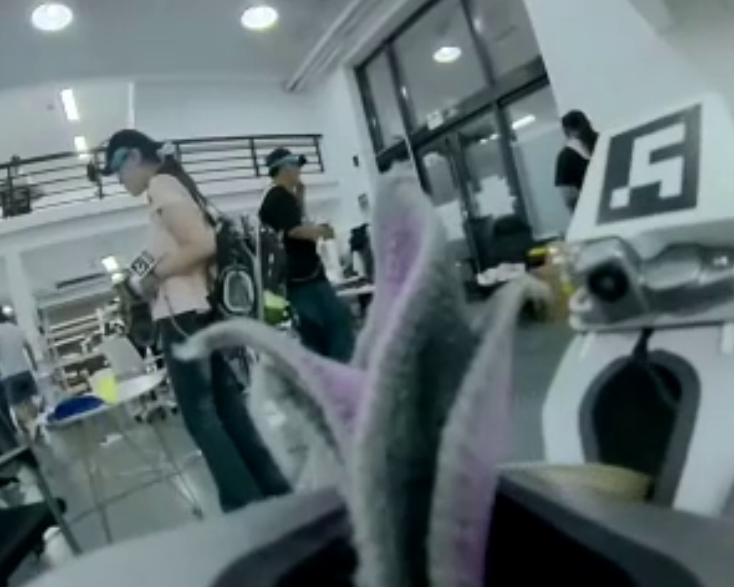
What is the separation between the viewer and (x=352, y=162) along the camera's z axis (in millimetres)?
6272

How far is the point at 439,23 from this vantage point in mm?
4509

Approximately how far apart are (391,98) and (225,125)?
280.5 cm

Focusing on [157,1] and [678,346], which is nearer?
[678,346]

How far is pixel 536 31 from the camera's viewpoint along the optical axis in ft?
10.26

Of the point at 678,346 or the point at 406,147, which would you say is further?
the point at 406,147

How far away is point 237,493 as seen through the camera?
4.357 ft

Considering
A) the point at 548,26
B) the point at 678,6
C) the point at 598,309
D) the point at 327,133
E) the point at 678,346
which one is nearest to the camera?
the point at 678,346

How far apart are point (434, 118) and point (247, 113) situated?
3303 millimetres

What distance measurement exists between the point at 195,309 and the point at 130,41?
5.98m

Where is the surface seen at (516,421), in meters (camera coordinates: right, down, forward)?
(0.732, 0.652, 1.725)

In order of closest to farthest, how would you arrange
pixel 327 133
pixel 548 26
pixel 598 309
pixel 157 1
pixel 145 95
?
pixel 598 309, pixel 548 26, pixel 157 1, pixel 145 95, pixel 327 133

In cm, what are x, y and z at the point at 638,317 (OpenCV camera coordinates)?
(11.5, 1.1, 13.5)

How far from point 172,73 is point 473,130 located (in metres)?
4.86

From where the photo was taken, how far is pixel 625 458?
122 mm

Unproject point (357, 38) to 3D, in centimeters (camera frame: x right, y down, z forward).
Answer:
(-27.3, -393.8, 520.1)

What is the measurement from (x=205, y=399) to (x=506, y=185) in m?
4.30

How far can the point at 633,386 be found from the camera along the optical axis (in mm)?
130

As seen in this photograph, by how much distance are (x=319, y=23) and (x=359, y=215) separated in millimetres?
3316

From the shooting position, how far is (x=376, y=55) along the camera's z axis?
5.59 meters

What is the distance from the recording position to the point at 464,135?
4.76m

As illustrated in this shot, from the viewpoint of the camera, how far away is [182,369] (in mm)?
1248

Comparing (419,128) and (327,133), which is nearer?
(419,128)
